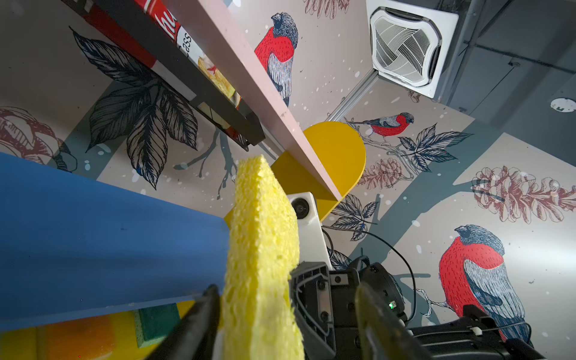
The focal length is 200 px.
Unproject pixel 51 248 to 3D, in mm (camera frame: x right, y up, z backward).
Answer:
(-239, -70, -205)

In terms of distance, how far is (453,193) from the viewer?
2.178 feet

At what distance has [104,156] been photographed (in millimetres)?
479

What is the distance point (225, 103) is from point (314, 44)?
43.6cm

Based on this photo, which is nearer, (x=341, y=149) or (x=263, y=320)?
(x=263, y=320)

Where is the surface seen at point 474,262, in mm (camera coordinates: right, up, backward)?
(553, -240, -596)

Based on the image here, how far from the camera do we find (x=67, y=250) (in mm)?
215

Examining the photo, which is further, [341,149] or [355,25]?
[355,25]

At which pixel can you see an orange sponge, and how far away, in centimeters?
[78,340], 25.7 centimeters

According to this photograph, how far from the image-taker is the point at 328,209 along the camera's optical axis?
0.450 meters

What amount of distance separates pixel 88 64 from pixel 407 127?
0.937 metres

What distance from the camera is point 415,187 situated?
0.714 m

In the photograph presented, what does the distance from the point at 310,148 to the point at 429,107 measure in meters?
0.756

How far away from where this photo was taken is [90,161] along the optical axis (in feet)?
1.534

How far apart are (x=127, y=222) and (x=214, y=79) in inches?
10.97

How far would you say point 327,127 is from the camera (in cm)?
52.5

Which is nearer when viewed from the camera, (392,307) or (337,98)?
(392,307)

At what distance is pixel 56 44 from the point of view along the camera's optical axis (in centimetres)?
34.2
